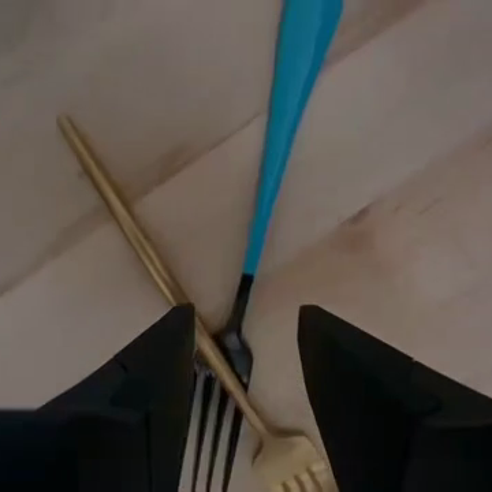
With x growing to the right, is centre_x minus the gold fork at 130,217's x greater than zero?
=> yes
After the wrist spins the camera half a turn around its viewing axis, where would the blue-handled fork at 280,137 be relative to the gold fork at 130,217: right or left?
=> left
